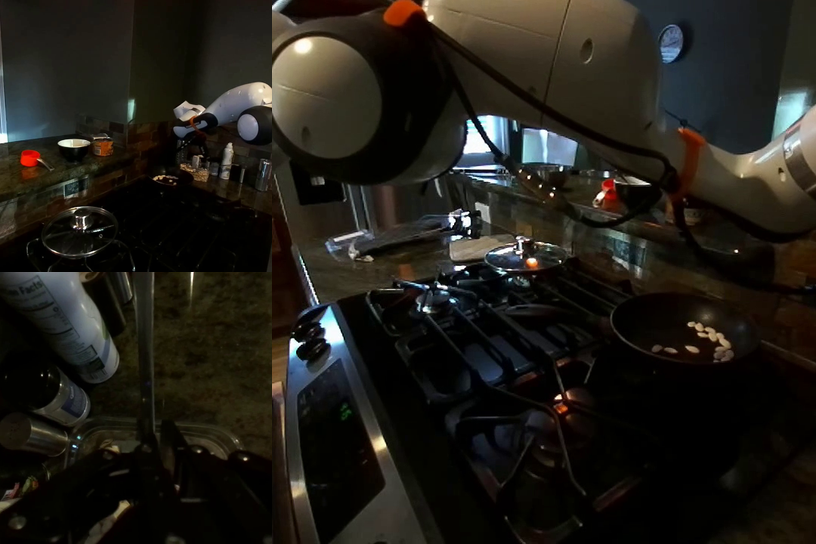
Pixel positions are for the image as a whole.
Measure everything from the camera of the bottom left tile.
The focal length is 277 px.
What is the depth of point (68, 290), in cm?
17.3
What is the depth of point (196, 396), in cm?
28.0
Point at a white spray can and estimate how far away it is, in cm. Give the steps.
Location: (71, 328)
Opposite edges: (39, 333), (84, 288)
Apparent size = √((84 - 39)² + (333 - 288)²) = 64 px
True size ≈ 4.6 cm
Distance from the camera = focal length · true size / apparent size = 277 · 4.6 / 64 = 19.9 cm
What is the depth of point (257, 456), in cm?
12.1
